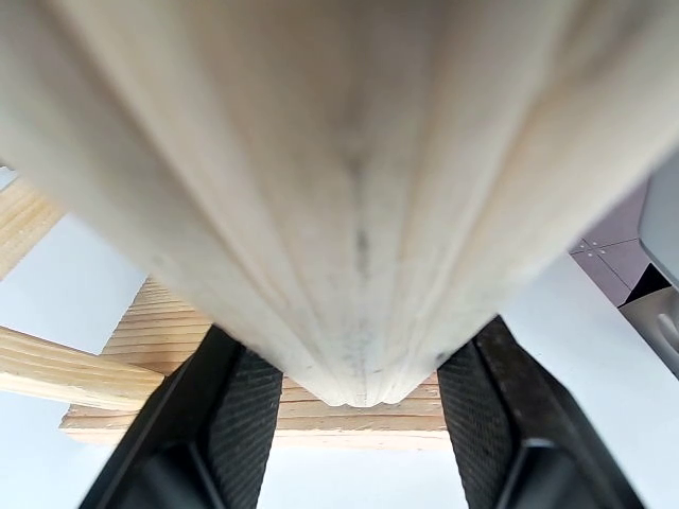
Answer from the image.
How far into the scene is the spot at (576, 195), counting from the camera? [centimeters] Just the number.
4.1
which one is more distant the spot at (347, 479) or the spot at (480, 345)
spot at (347, 479)
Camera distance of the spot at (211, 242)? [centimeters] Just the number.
4.5
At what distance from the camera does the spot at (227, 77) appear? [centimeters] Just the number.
3.1
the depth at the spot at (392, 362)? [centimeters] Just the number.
6.9
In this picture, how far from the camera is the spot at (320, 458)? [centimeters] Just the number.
16.5
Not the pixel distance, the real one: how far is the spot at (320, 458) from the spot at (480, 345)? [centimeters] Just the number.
13.6
